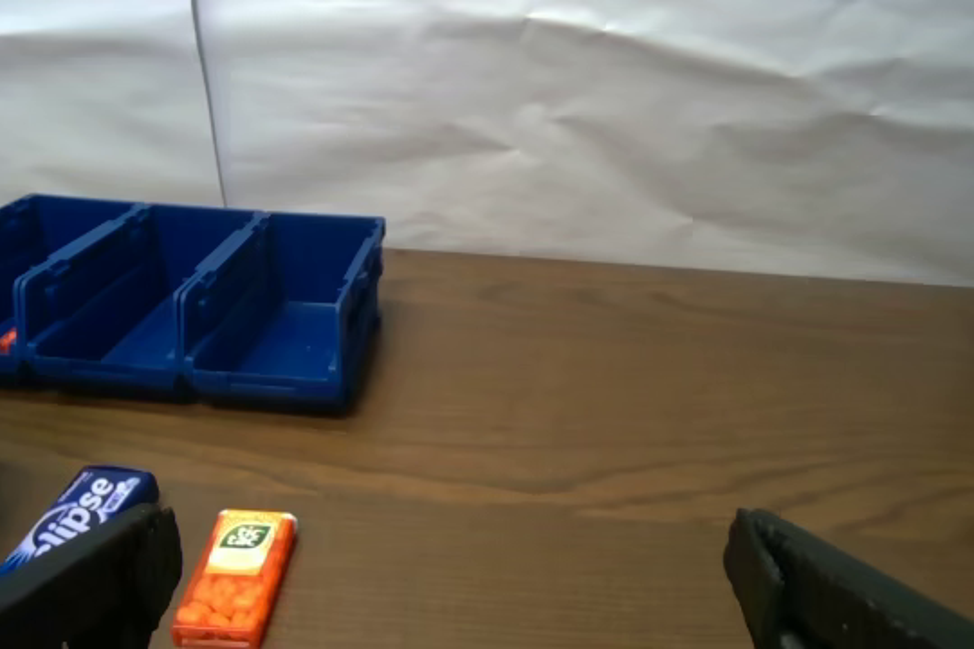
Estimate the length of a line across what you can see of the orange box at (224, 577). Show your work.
Physical size ≈ 3.8 cm
Edge pixels: (197, 568), (276, 594)
Size in pixels = √((276 - 197)² + (594 - 568)²) = 83 px
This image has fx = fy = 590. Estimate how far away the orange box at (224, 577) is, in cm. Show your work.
Distance = focal length × physical size / size in pixels = 590 × 3.8 / 83 = 27.0 cm
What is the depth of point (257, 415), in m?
0.380
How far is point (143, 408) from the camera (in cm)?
38.1
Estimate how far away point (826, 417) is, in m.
0.408
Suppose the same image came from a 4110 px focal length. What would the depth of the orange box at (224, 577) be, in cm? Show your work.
Distance = focal length × physical size / size in pixels = 4110 × 3.8 / 83 = 188.2 cm
